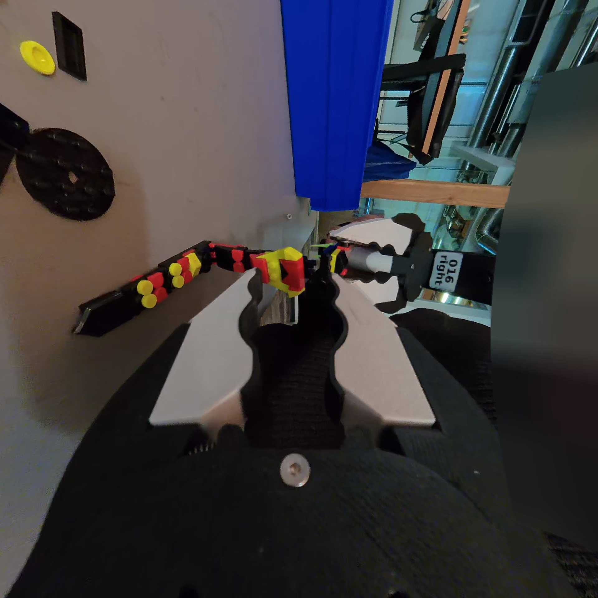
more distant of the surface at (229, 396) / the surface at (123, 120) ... surface at (123, 120)
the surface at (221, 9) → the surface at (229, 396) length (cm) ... 24
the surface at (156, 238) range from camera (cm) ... 14
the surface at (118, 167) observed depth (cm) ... 12
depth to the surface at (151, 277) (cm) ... 14
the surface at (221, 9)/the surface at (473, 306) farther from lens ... surface at (473, 306)
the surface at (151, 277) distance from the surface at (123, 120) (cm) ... 7
